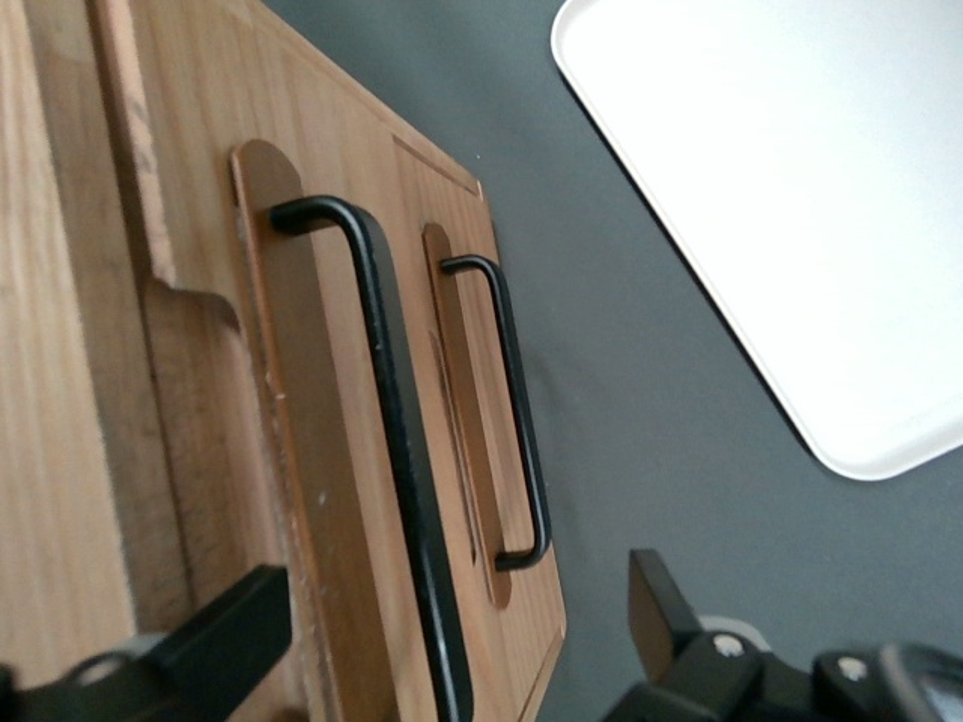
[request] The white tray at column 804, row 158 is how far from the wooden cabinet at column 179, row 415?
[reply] about 38.9 cm
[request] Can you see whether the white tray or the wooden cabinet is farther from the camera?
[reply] the white tray
